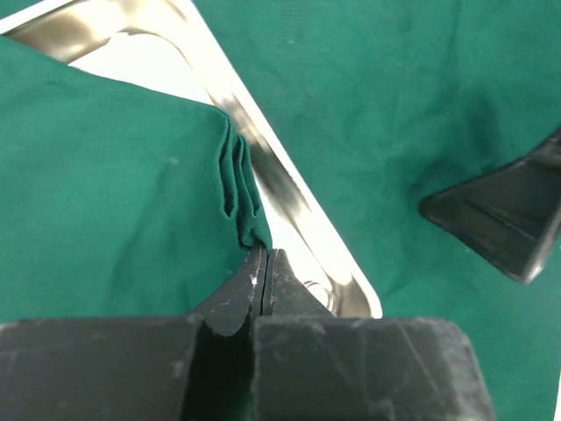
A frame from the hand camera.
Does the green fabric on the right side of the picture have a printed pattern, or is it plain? It is plain green with no printed pattern, just some soft wrinkles and shadows.
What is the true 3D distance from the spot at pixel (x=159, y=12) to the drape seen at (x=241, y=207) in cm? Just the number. 12.9
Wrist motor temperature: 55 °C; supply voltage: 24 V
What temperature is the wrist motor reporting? The wrist motor is reporting 55 °C.
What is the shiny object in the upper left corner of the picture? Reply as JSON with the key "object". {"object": "corner of a metal tray or frame"}
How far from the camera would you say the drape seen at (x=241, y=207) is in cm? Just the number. 14.6
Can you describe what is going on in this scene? A black gripper at the bottom of the picture is pinching the edge of a folded green cloth. The cloth lies over a shiny metal tray or frame, which rests on more green fabric. Another black object with a pointed shape reaches in from the right.
